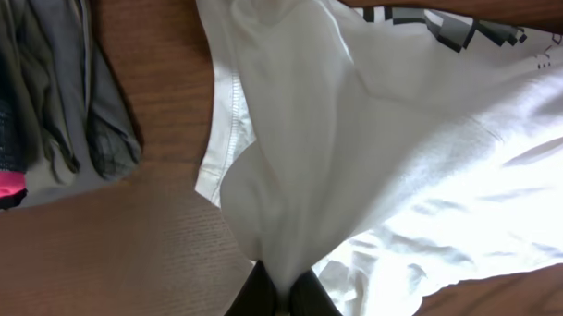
The surface at (515,63) is less than 0.2 meters from camera, true? Write 1 for yes and 0 for no. 0
The surface at (55,299) is less than 0.12 meters from camera, true? Write 1 for yes and 0 for no. 0
The surface at (2,225) is less than 0.1 meters from camera, true? Write 1 for yes and 0 for no. 0
The surface at (435,49) is less than 0.2 meters from camera, true? Write 1 for yes and 0 for no. 0
